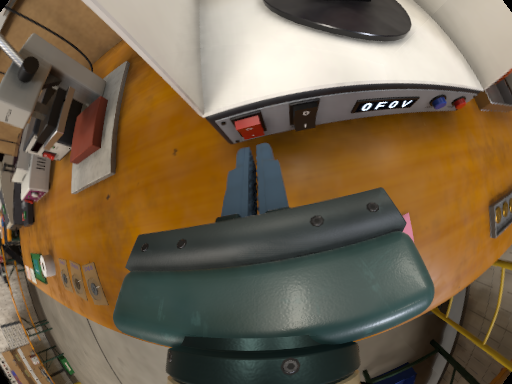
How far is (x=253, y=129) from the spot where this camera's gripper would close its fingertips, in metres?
0.02

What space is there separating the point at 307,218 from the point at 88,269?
383 millimetres

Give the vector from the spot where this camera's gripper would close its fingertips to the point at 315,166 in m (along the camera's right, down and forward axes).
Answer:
(0.058, 0.004, 0.027)

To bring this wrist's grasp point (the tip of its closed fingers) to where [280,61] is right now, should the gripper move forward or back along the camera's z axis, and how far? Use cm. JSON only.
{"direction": "back", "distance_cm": 3.4}

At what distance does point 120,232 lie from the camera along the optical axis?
215 millimetres

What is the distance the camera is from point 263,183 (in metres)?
0.10

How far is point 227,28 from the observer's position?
0.13 m

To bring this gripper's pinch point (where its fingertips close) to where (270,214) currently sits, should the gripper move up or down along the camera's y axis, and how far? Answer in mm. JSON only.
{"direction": "down", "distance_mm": 37}

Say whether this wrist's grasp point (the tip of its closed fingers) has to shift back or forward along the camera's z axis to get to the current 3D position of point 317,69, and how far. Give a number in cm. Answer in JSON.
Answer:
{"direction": "back", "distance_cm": 3.9}

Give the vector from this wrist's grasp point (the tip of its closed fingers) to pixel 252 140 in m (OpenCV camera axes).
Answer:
(-0.004, -0.025, 0.042)

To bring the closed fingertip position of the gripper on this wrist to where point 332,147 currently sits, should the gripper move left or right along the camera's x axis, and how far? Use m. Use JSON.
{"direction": "right", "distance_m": 0.077}

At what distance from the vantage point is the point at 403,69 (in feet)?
0.32

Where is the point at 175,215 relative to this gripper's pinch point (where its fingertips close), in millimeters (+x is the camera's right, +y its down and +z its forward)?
(-91, 56, 50)

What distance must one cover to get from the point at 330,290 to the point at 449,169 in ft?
0.82

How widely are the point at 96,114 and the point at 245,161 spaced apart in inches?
11.50

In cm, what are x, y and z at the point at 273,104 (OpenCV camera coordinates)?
(1.3, -6.3, 12.5)

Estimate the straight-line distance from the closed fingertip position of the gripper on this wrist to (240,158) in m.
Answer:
0.02

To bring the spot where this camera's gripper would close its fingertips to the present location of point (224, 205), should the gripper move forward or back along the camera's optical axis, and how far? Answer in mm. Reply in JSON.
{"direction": "back", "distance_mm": 52}

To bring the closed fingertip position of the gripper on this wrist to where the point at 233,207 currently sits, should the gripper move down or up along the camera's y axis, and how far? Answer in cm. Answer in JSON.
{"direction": "down", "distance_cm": 3.7}

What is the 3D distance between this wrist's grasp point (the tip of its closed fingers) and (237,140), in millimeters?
35
